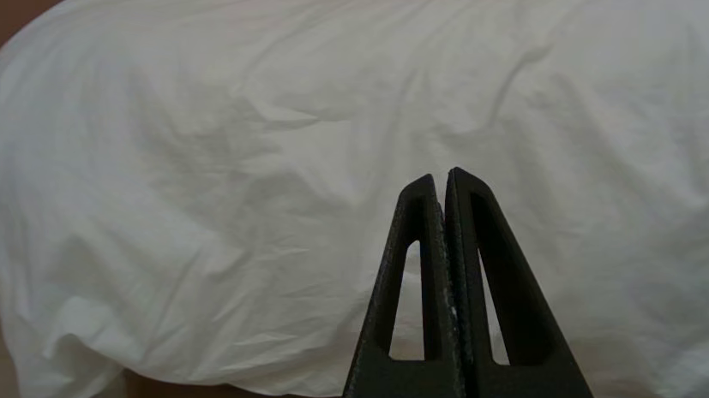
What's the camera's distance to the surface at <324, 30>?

0.63 metres

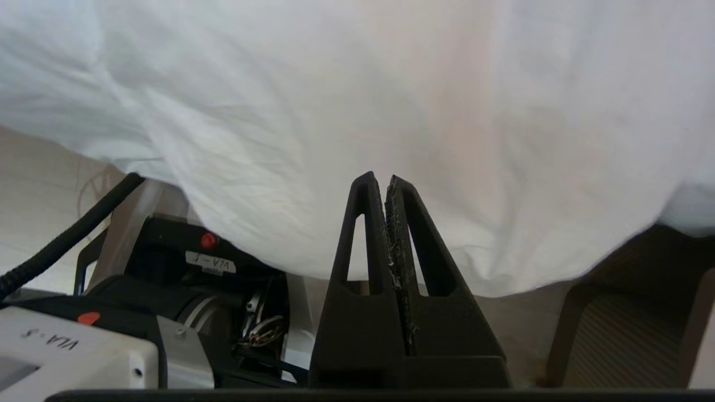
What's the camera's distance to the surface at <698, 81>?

0.17 metres

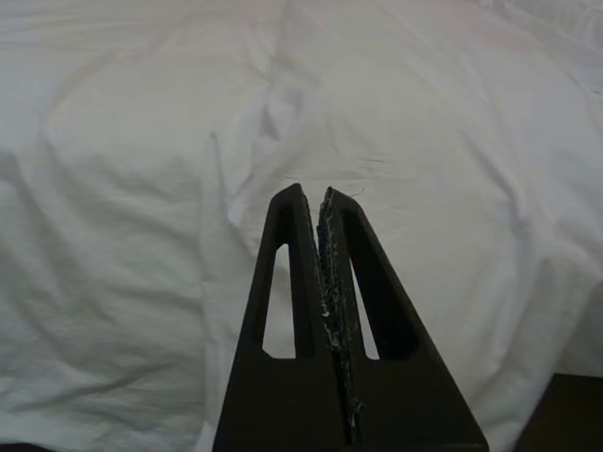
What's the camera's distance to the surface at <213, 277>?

0.52 metres

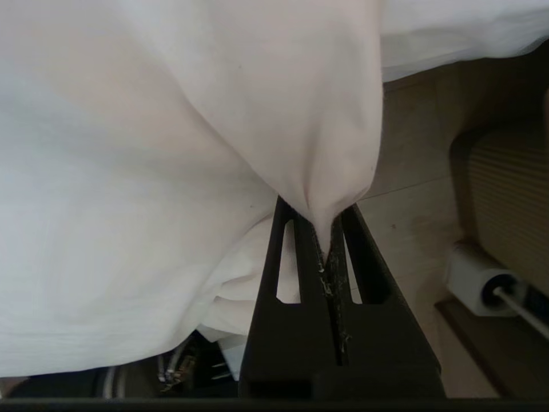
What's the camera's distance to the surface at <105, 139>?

0.18 metres

